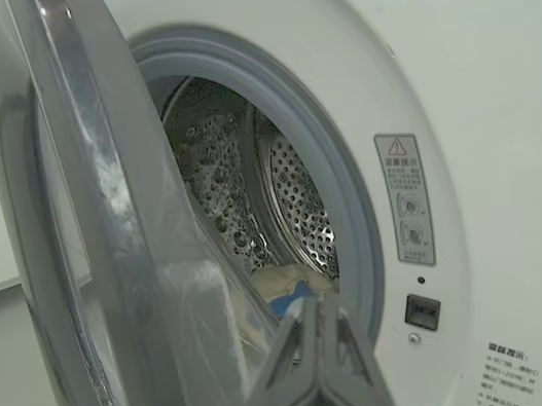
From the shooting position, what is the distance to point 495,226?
0.825ft

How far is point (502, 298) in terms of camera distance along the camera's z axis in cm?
25.9

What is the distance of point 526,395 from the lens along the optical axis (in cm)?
26.1

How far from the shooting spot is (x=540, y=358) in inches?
9.93
